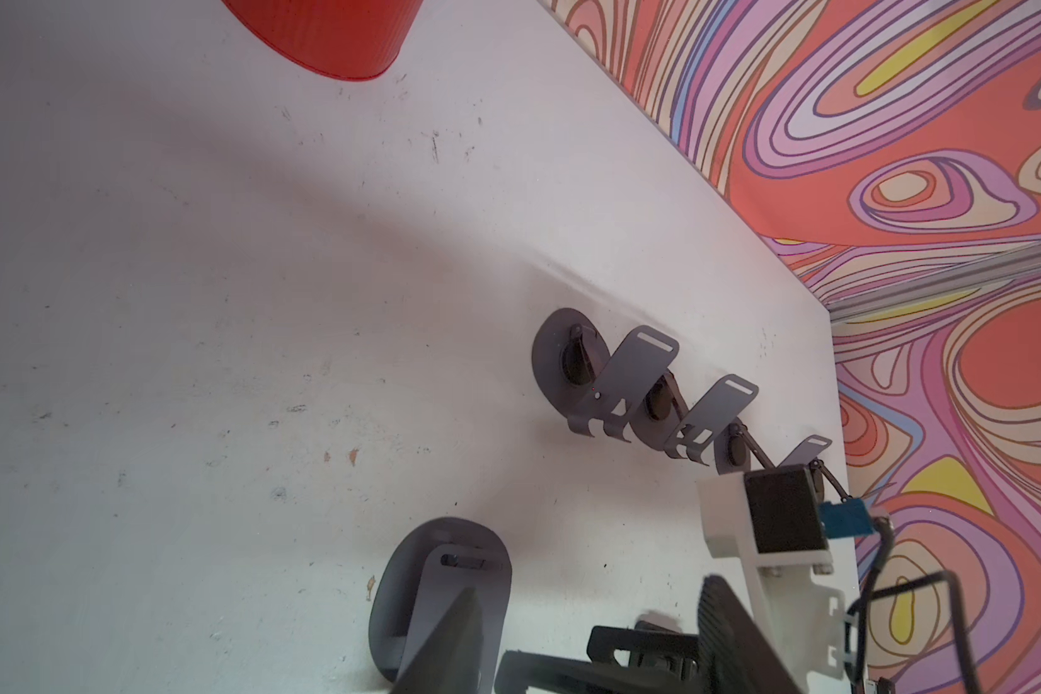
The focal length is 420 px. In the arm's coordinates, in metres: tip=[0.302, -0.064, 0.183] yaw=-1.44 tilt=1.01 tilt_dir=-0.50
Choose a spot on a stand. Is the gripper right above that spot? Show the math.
Stand: pixel (440, 590)
Where the gripper would land: (345, 553)
Error right in the picture ~ 0.044 m
Error up in the picture ~ -0.019 m
Picture right, in the arm's axes = (cos(yaw), sin(yaw)) = (cos(-1.44), sin(-1.44)) = (0.130, -0.991)
Picture up, in the arm's axes = (-sin(yaw), cos(yaw)) = (0.991, 0.130)
Move = error right * picture right + error up * picture up = 0.044 * (0.130, -0.991) + (-0.019) * (0.991, 0.130) = (-0.013, -0.046) m
Target = tip + move = (0.302, -0.064) + (-0.013, -0.046) = (0.289, -0.110) m
Length of the move = sqrt((-0.013)**2 + (-0.046)**2) = 0.048 m
Lined up (within 0.02 m)? 0.048 >= 0.02, so no
